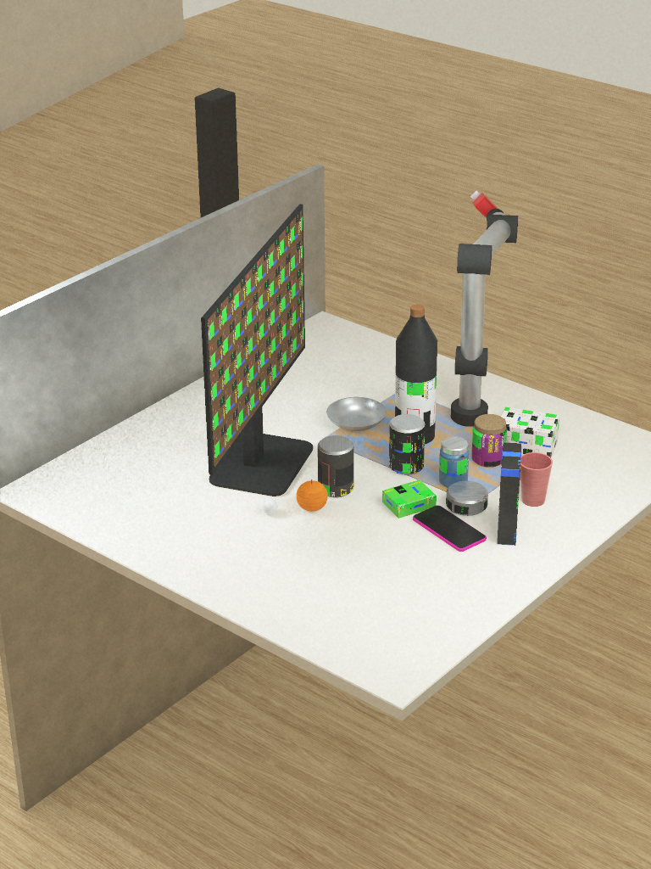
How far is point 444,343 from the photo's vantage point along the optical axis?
596.6cm

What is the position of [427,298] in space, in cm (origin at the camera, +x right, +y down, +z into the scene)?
(37.5, -49.9, 626.8)

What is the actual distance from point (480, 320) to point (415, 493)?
0.42m

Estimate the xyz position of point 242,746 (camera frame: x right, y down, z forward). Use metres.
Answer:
(-0.204, 0.761, 4.174)

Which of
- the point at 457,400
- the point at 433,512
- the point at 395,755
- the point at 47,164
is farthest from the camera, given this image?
the point at 47,164

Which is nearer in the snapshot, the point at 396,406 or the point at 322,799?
the point at 396,406

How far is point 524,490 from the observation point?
3.48 m

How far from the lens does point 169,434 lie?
3.75 meters

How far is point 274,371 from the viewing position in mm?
3602

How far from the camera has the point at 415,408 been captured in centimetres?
364.9

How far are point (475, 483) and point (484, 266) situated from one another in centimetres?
44.6

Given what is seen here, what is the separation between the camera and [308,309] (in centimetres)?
421.0

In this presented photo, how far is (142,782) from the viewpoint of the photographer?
4066 millimetres

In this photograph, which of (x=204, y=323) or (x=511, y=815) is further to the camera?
(x=511, y=815)

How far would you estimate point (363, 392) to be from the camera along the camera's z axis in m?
3.90

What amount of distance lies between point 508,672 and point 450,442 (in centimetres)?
109.2

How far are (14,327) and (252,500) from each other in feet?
1.95

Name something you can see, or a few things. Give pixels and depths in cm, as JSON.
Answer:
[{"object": "box", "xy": [408, 498], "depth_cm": 346.6}, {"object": "can", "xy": [336, 465], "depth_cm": 348.1}]
